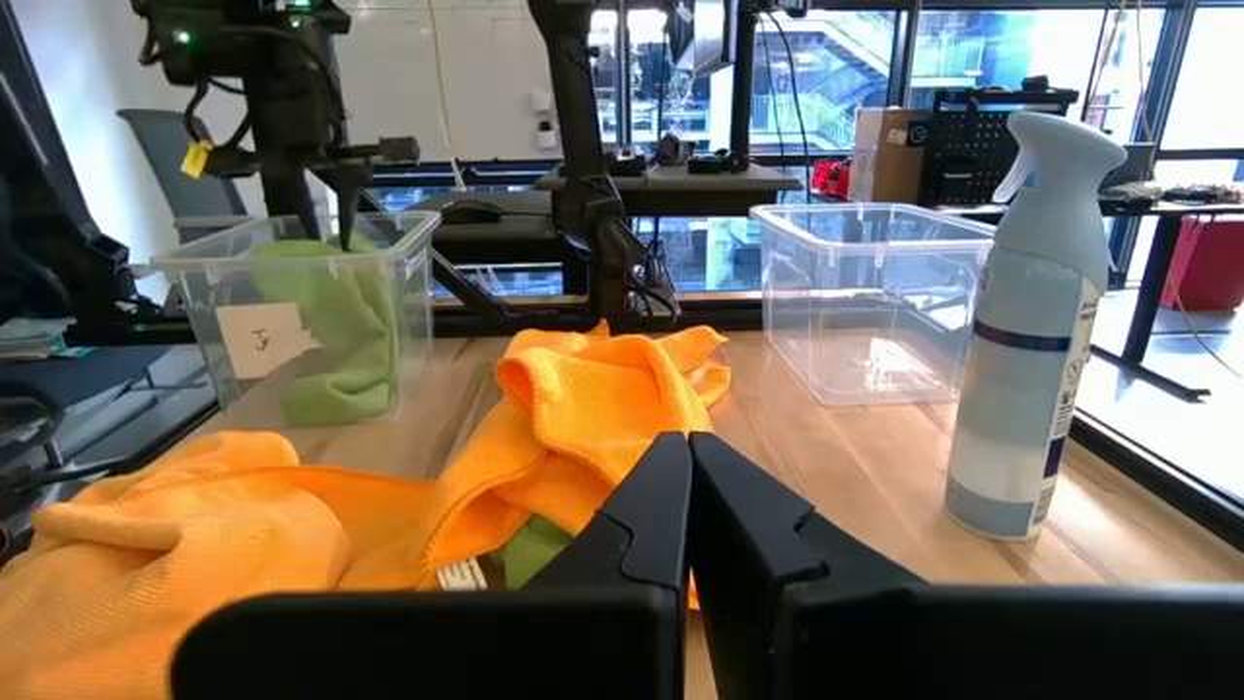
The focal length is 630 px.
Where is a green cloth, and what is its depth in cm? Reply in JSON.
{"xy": [537, 543], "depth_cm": 32.2}
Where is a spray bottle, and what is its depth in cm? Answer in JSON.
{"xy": [1042, 282], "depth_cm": 33.0}
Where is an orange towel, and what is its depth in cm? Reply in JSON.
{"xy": [226, 525], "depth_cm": 29.7}
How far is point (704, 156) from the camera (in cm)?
123.4
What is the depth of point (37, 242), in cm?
69.2
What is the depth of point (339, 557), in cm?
34.1
